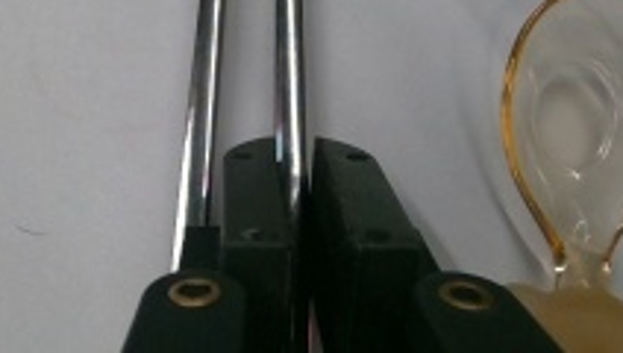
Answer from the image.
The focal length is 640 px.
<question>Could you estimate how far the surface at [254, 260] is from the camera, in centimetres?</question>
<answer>7.4</answer>
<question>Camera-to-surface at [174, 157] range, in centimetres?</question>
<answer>11.3</answer>
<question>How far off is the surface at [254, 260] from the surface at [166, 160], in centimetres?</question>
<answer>4.5</answer>
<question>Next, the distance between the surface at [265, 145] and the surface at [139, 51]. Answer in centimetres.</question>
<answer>4.0</answer>
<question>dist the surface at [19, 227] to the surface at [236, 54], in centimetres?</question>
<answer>5.1</answer>
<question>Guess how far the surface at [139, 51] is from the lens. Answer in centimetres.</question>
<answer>11.9</answer>
